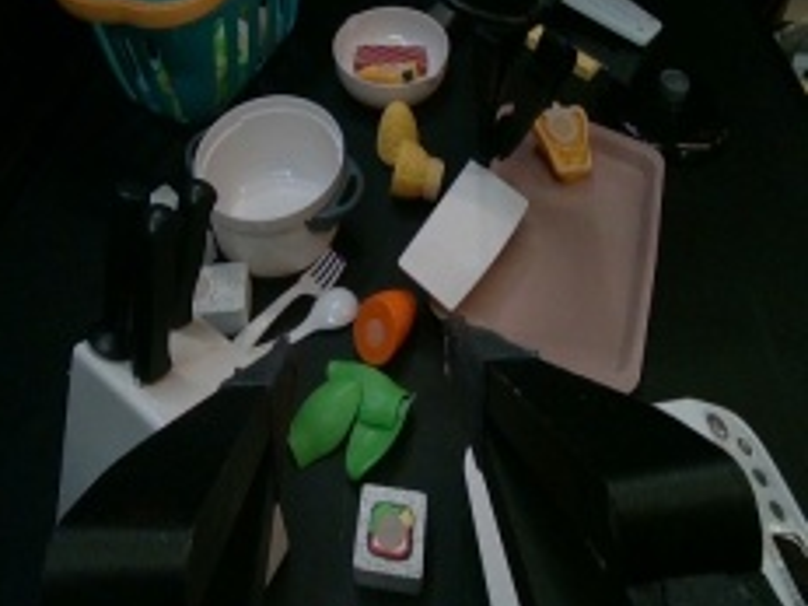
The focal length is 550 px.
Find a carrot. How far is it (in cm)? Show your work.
Position in the image: (379, 327)
Edges: (355, 327), (410, 327)
Span in pixels = 410 - 355 = 55 px
Real span ≈ 4.1 cm
Depth = focal length · real span / span in pixels = 550 · 4.1 / 55 = 41.0 cm
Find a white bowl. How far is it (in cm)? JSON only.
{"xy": [278, 159], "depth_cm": 50.8}
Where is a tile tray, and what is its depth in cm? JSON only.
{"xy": [585, 271], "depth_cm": 44.7}
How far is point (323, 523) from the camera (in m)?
0.356
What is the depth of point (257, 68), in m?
0.584
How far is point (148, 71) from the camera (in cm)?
51.6
